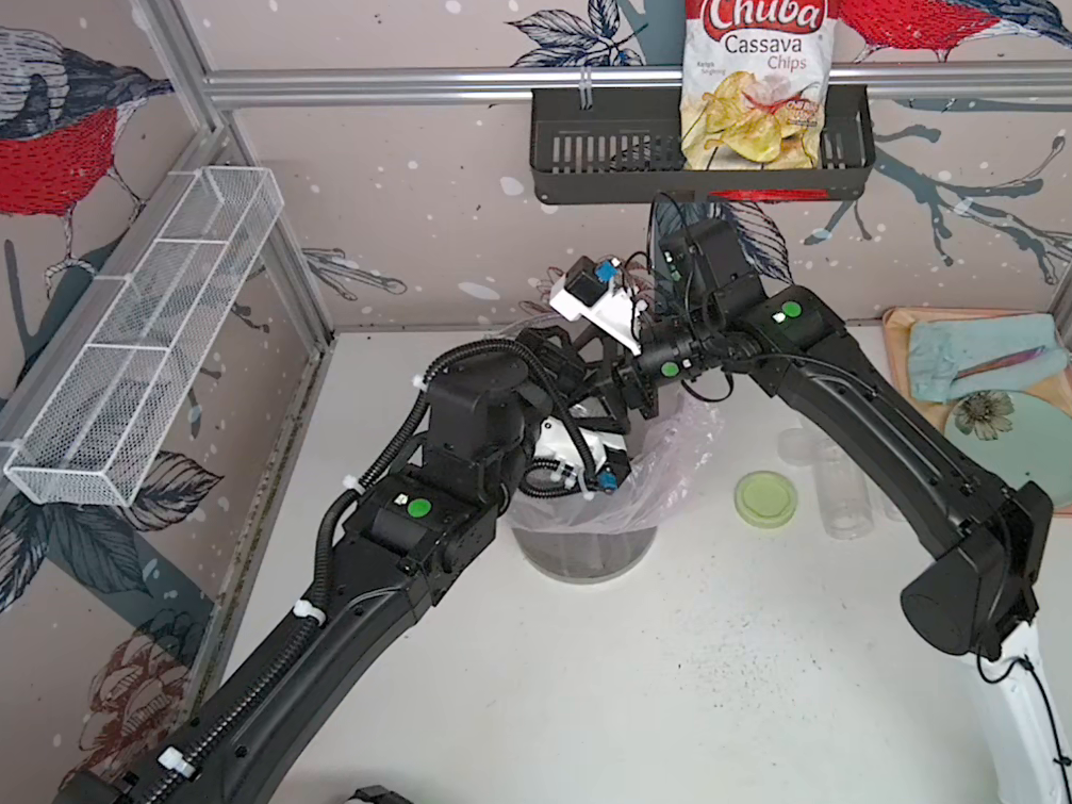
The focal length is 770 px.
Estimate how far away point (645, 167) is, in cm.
108.9
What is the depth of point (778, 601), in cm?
94.5
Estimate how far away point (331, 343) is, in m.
1.27
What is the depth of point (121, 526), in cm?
83.2
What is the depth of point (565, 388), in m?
0.67
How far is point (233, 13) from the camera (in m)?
0.92
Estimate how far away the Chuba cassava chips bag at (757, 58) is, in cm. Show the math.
Real size ≈ 16.8 cm
Endpoints: (683, 56), (831, 60)
Size in the image = √((831 − 683)² + (60 − 56)²) = 148 px
Depth = focal length × real size ÷ size in the image = 770 × 16.8 ÷ 148 = 87.4 cm
